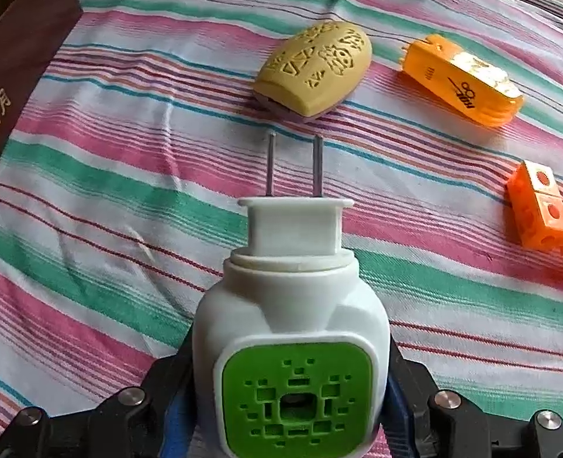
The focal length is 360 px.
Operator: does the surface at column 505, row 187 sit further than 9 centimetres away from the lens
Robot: yes
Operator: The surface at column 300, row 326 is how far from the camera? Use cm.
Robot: ~8 centimetres
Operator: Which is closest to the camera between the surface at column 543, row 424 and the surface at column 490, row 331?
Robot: the surface at column 543, row 424
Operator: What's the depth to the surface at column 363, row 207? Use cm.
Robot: ~15 centimetres
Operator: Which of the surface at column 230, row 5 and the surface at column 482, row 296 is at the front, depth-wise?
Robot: the surface at column 482, row 296
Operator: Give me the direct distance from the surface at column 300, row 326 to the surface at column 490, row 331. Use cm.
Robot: ~10 centimetres
